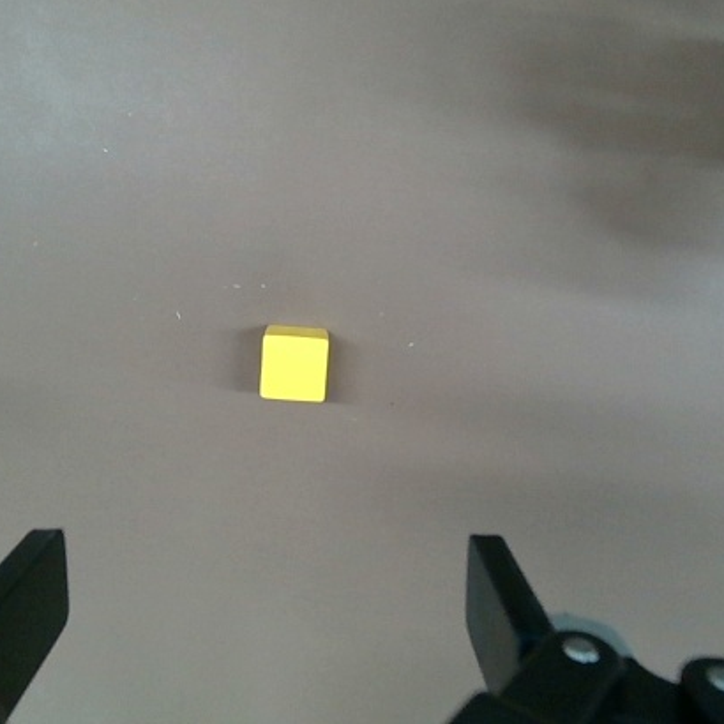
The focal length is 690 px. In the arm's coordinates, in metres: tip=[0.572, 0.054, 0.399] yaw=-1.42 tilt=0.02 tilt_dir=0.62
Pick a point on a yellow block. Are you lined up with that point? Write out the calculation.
Yellow block: at (297, 352)
Spot straight below the gripper: (303, 333)
Offset right in the picture ≈ -0.005 m
Offset up in the picture ≈ -0.012 m
Picture right, in the arm's axes = (cos(yaw), sin(yaw)) = (cos(-1.42), sin(-1.42)) = (0.150, -0.989)
Picture up, in the arm's axes = (-sin(yaw), cos(yaw)) = (0.989, 0.150)
Move = offset right × picture right + offset up × picture up = -0.005 × (0.150, -0.989) + (-0.012) × (0.989, 0.150) = (-0.013, 0.003) m
Target = tip + move = (0.572, 0.054) + (-0.013, 0.003) = (0.559, 0.057) m
Length of the move = √((-0.013)² + 0.003²) = 0.013 m
Lined up (within 0.02 m)? 0.013 < 0.02, so yes
